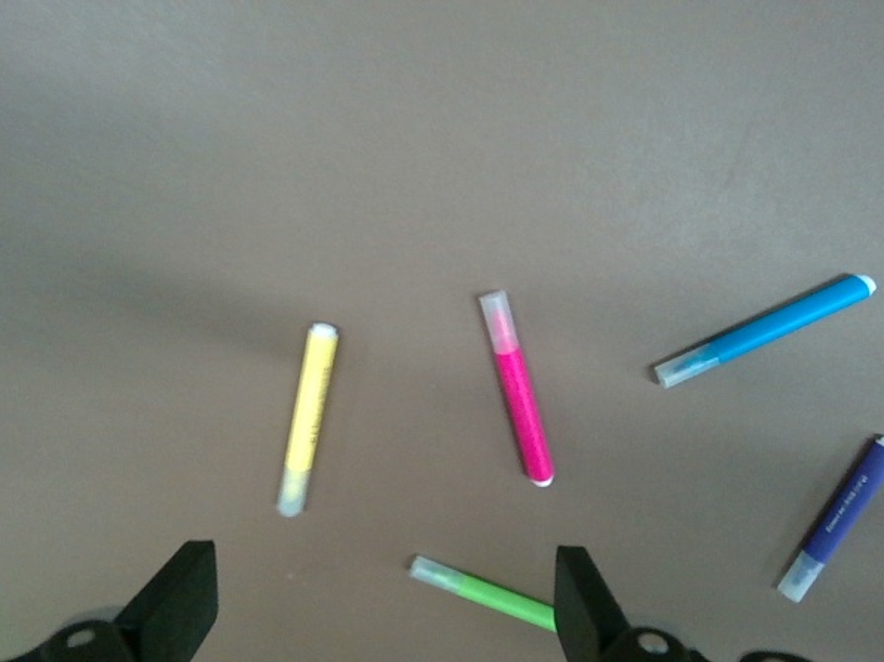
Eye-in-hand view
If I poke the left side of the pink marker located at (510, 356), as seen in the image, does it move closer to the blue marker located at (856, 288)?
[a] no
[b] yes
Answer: b
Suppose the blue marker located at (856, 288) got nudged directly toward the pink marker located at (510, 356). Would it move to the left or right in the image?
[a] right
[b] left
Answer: b
